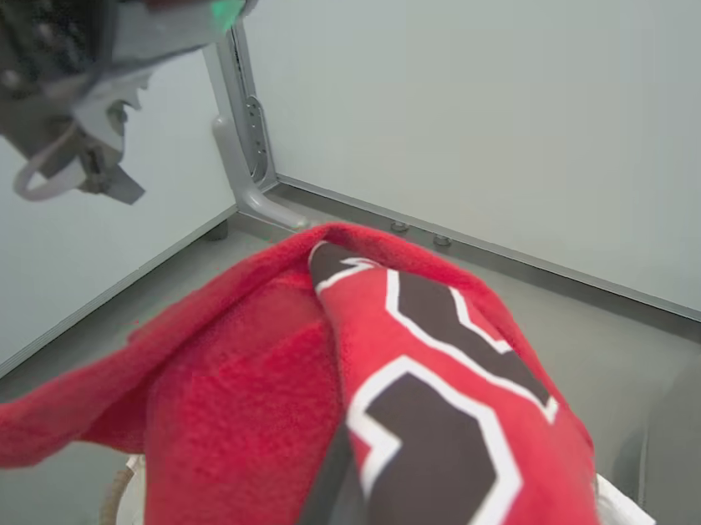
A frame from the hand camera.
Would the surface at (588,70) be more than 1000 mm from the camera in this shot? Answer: No
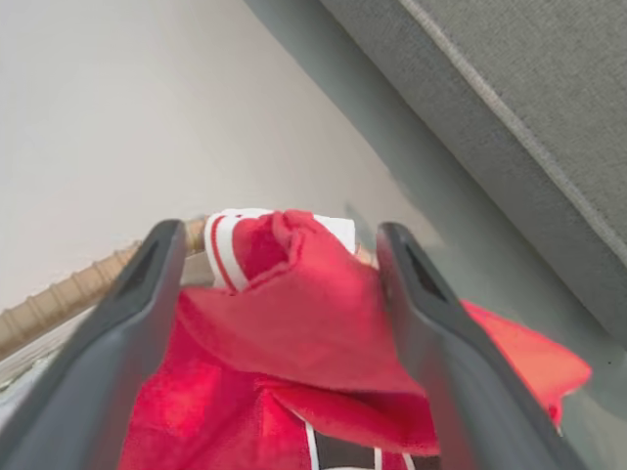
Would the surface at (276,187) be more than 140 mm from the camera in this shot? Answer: Yes
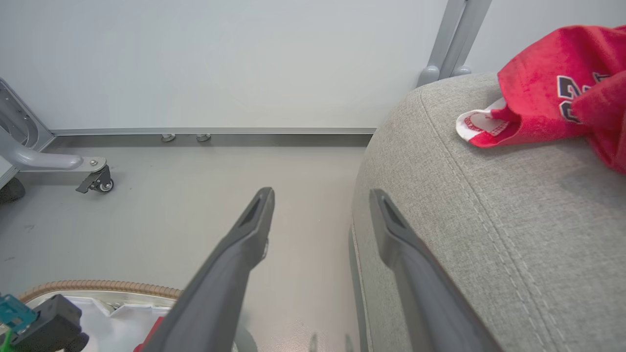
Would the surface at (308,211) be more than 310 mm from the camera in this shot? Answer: Yes
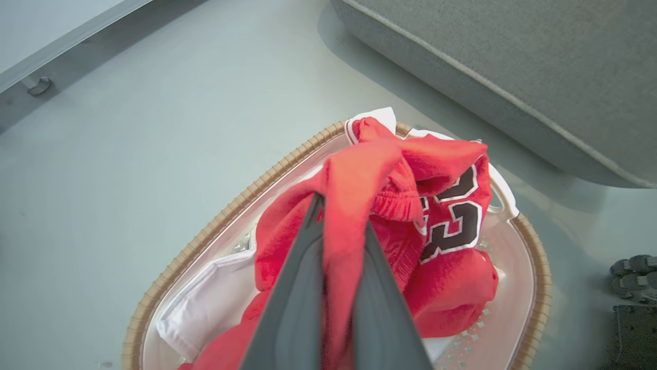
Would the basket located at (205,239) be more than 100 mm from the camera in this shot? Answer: Yes
